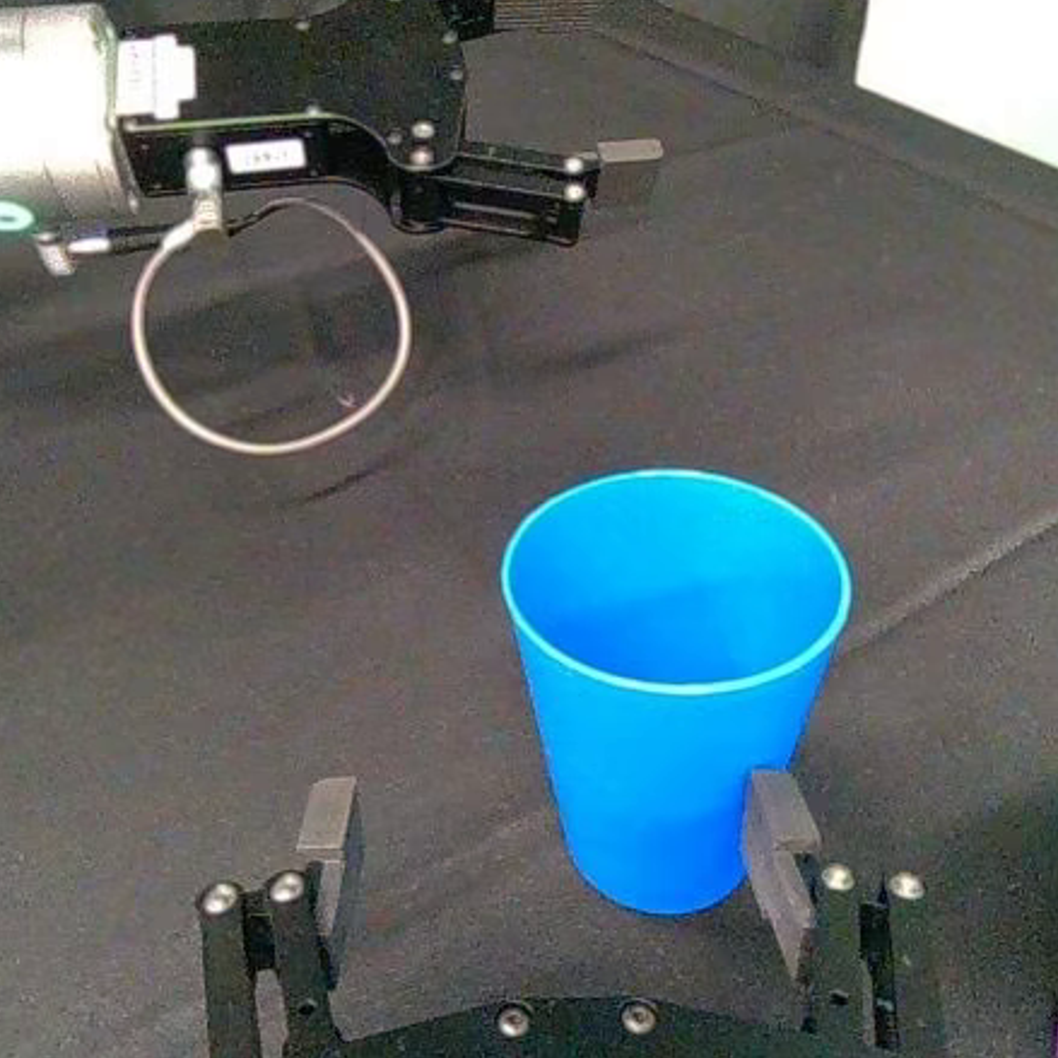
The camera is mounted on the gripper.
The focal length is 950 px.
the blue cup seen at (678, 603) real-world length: 92 millimetres
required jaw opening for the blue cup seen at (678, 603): 59 millimetres
